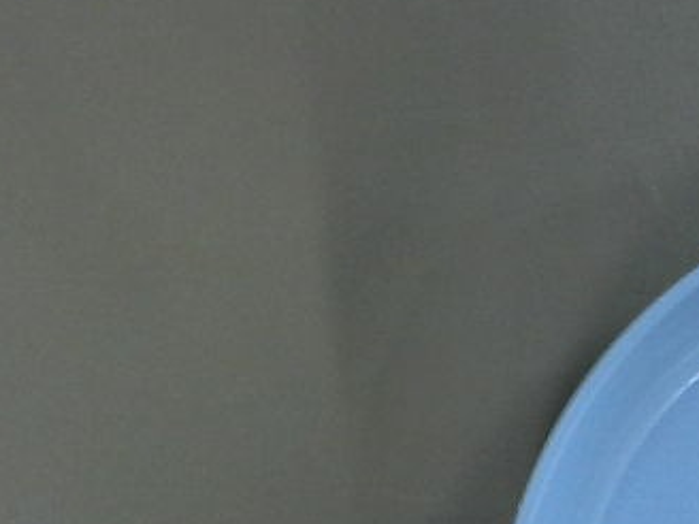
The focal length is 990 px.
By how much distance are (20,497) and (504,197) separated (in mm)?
128

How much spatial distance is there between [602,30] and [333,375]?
10.2 cm

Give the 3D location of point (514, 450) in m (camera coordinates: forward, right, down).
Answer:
(0.233, 0.039, 0.044)

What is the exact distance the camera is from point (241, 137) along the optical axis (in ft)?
0.723

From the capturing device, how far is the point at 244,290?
0.728 feet

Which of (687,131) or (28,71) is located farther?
(687,131)

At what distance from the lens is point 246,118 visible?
220 mm

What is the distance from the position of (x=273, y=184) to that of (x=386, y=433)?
0.063 metres

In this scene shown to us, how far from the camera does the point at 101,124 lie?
21.6cm

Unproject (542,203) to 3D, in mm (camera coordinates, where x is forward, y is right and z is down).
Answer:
(231, 45, -14)

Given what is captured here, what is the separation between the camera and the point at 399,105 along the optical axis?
225 millimetres

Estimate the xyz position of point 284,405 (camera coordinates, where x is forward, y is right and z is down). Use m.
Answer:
(0.225, -0.015, 0.033)

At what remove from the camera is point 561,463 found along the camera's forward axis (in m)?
0.216

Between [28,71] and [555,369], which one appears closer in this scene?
[28,71]

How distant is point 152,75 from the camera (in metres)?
0.217

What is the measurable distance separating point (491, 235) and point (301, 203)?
4.5cm

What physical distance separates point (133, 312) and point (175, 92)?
50 millimetres

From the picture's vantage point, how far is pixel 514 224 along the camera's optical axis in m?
0.230

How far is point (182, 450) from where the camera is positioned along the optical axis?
0.727ft

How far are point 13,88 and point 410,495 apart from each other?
5.02 inches
